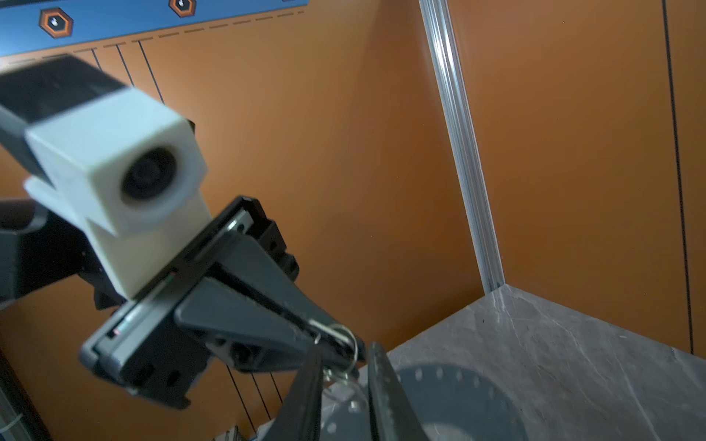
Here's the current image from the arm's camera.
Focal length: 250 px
[request] Find the distance between the point at (285, 164) and the point at (398, 352). Give it in inches. Digits only.
[reply] 19.0
[request] Find the distance between the point at (70, 335) and the point at (146, 347). Give it in inches. Digits only.
[reply] 22.0
[request] Find the distance between the point at (637, 390) and the point at (623, 325). Give it in inches. Digits only.
[reply] 5.3
[request] Which is the more distant of the point at (146, 347) and the point at (70, 335)?
[reply] point at (70, 335)
[request] Which of these two is further from the camera: the point at (623, 325), the point at (637, 390)?
[reply] point at (623, 325)
[request] Give the depth of the point at (324, 47) relative to the camera. Give it in inches. Digits only.
[reply] 21.2
[request] Less than 10in from the camera: is that where the point at (285, 164) is? (Y/N)
[reply] N
[request] how about the point at (398, 352), is it farther than 9.3in from the camera
(Y/N)
[reply] Y
